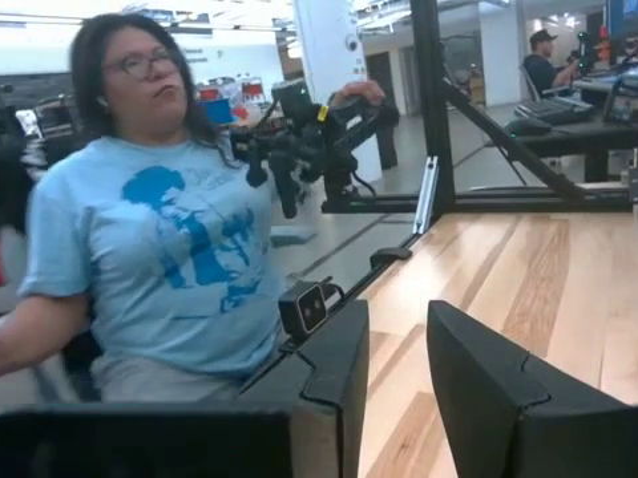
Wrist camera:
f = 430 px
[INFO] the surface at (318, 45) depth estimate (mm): 3038
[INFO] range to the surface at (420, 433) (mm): 314
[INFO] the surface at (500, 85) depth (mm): 3020
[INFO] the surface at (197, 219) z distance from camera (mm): 654
